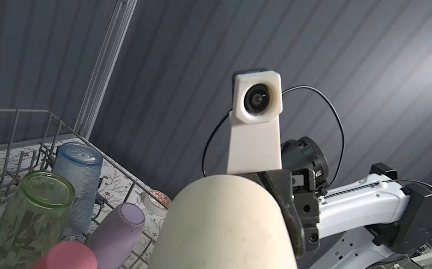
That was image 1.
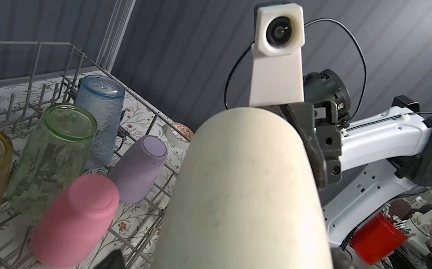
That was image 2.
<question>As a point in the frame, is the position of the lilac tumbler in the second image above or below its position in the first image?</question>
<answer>above</answer>
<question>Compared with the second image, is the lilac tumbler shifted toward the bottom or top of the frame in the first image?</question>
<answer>bottom</answer>
